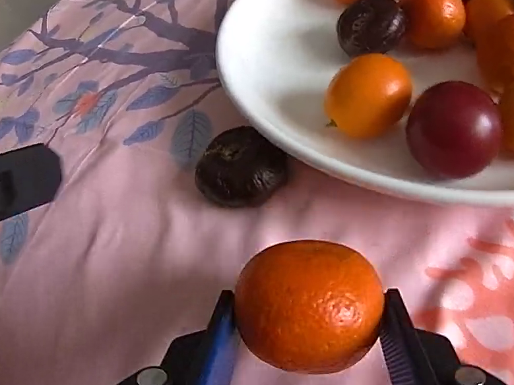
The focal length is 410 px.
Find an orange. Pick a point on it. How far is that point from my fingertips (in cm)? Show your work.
Where the fingertips would meet: pixel (316, 310), depth: about 12.9 cm
Orange: pixel (309, 302), depth: about 10.2 cm
Ahead = object depth - fingertip depth = 10.2 - 12.9 = -2.7 cm
Right of the fingertips: about -0.2 cm
Down from the fingertips: about -1.0 cm
Straight-line distance = sqrt(ahead^2 + right^2 + down^2) = sqrt((-2.7)^2 + (-0.2)^2 + (-1.0)^2) = 2.9 cm
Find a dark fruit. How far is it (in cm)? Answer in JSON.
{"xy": [452, 123], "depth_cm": 14.4}
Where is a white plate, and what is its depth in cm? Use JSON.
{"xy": [280, 55], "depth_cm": 22.6}
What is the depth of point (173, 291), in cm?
16.6
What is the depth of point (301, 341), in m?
0.101
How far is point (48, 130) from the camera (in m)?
0.251
